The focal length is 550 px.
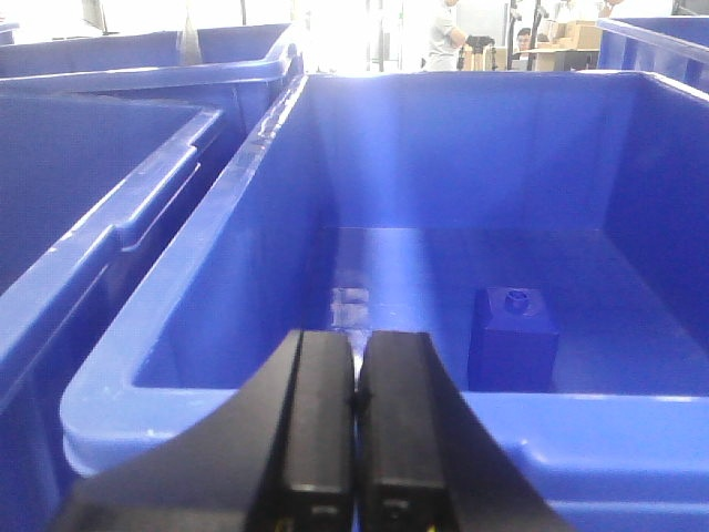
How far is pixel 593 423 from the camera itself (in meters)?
0.12

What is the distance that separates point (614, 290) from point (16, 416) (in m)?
0.47

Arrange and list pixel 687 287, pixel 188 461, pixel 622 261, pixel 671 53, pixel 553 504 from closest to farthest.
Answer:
pixel 188 461 < pixel 553 504 < pixel 687 287 < pixel 622 261 < pixel 671 53

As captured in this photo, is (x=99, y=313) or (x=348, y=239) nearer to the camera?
(x=99, y=313)

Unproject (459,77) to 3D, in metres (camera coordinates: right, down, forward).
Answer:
(0.114, -0.161, 0.541)

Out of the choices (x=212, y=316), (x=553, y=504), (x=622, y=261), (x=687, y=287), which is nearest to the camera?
(x=553, y=504)

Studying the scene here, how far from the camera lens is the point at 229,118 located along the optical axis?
47.0 centimetres

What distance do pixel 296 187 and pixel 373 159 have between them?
0.16 m

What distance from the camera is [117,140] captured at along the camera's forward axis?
45.7 centimetres

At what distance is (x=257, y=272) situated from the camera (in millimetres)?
297

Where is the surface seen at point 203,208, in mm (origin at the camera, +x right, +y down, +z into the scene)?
(-63, -15, 249)

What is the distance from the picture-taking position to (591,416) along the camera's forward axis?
0.13 m

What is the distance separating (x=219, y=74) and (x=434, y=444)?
0.43 m

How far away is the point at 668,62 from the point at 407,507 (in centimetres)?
84.7

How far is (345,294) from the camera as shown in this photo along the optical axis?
0.49 metres

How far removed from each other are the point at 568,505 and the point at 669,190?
1.419 feet

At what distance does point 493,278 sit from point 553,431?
402 millimetres

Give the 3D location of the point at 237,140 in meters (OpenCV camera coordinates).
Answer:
(-0.091, -0.088, 0.476)

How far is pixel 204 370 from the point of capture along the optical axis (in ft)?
0.68

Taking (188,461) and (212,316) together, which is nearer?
(188,461)

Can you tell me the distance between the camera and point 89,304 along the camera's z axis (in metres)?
0.22

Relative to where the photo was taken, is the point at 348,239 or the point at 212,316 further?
the point at 348,239

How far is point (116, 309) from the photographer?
24.2cm
